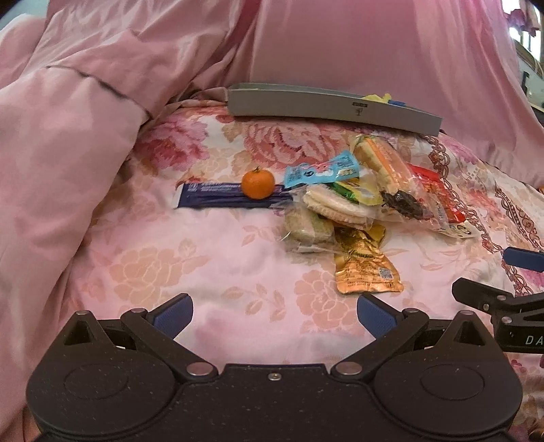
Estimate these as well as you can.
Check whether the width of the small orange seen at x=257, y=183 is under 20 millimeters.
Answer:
nope
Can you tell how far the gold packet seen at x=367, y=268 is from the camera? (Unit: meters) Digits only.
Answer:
0.214
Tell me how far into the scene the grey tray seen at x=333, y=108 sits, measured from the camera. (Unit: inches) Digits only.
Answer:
12.3
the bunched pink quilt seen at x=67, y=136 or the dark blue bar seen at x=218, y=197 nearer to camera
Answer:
bunched pink quilt
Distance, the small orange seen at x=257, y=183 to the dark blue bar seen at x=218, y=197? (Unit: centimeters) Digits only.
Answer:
4.9
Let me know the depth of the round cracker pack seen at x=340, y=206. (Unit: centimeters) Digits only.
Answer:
23.2
